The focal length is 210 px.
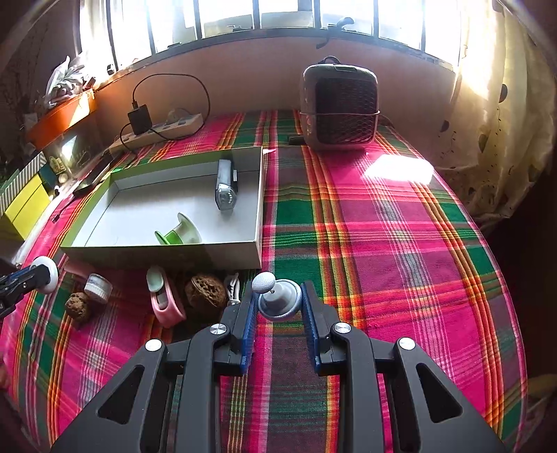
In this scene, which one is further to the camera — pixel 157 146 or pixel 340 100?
pixel 157 146

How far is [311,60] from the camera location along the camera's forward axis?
14.49 inches

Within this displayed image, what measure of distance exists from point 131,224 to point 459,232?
15.44 inches

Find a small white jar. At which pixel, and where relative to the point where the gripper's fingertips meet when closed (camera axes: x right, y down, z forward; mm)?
[97,284], offset (-161, 9, 8)

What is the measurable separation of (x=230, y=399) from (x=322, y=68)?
349 mm

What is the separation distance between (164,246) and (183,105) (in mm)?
490

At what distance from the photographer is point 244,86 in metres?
0.425

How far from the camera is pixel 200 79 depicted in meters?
0.405

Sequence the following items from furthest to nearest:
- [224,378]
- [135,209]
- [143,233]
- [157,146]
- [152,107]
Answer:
[152,107] > [157,146] > [135,209] > [143,233] > [224,378]

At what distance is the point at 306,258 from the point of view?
0.177 m

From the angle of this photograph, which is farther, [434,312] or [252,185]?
[252,185]

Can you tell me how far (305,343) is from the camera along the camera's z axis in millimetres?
131

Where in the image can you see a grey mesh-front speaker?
[339,108]

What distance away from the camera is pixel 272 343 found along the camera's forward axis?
13.2 cm

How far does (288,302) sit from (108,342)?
0.165 meters

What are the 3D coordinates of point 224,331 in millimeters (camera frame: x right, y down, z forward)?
(-21, 39, 77)

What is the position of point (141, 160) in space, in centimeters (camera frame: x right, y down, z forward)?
(-26.3, -14.2, 33.9)

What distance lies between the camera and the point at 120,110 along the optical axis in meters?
0.428

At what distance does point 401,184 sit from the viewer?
0.800ft
